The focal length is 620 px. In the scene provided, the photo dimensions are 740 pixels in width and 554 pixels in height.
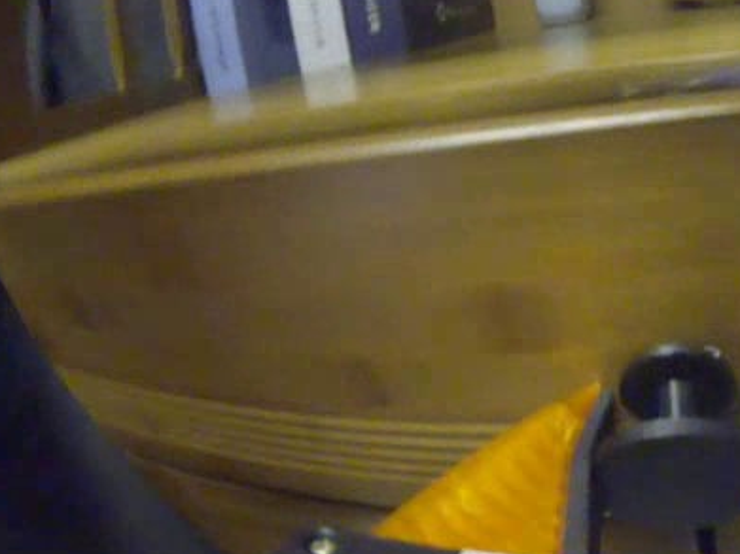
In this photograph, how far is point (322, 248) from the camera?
0.503 ft

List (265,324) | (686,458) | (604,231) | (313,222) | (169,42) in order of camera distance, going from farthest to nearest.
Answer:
(169,42), (265,324), (313,222), (604,231), (686,458)

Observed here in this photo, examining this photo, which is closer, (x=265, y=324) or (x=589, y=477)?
(x=589, y=477)

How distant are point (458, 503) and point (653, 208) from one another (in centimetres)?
7.6

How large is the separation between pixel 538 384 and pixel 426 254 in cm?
4.5

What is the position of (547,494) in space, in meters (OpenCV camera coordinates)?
(0.026, 0.044, 0.100)

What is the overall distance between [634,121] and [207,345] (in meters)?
0.15

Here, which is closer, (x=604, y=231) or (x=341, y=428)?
(x=604, y=231)

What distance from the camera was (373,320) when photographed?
0.16m

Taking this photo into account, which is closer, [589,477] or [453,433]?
[589,477]

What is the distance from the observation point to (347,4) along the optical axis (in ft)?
1.11

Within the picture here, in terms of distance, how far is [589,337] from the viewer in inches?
5.28

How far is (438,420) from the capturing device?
16.7cm

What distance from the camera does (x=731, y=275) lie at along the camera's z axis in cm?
11.3

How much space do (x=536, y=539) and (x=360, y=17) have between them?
1.090ft

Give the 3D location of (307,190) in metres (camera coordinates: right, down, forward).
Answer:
(-0.016, -0.022, 0.149)

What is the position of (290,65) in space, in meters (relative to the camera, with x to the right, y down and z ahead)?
(-0.060, -0.143, 0.375)

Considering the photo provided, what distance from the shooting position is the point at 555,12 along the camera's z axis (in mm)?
394

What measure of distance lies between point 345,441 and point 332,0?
0.28 m

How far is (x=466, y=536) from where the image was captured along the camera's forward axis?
0.303 ft

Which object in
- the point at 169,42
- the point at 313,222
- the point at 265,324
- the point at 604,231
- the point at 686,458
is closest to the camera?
the point at 686,458

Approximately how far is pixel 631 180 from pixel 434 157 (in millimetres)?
41

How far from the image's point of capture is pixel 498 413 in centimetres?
15.7
